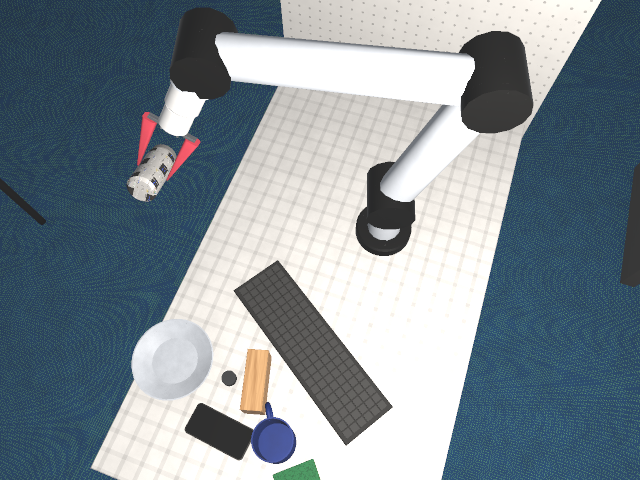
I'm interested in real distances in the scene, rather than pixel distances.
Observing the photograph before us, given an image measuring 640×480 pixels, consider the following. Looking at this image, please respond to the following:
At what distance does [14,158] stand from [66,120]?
27.3 centimetres

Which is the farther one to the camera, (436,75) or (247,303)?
(247,303)

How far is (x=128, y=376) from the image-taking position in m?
1.871

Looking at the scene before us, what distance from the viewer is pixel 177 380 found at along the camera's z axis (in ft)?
3.836

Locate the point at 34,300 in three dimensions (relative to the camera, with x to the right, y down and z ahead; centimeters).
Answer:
(-109.0, 23.1, 199.3)

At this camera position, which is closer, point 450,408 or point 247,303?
point 450,408

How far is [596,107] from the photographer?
2.344 metres

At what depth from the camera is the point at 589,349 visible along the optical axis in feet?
6.217

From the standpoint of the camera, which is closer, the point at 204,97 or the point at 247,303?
the point at 204,97

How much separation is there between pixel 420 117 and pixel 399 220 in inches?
18.18

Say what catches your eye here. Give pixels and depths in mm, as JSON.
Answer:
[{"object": "jar", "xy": [151, 173], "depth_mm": 1055}, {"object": "plate", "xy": [172, 359], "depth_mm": 1189}]

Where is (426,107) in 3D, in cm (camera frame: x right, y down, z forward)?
(30.2, -37.6, 148.2)

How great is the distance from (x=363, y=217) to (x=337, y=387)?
1.363 feet

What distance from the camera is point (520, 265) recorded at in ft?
6.669

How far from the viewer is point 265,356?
1121mm

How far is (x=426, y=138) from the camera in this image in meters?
0.933

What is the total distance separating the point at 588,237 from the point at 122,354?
6.063 feet

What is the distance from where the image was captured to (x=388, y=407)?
1.131 m
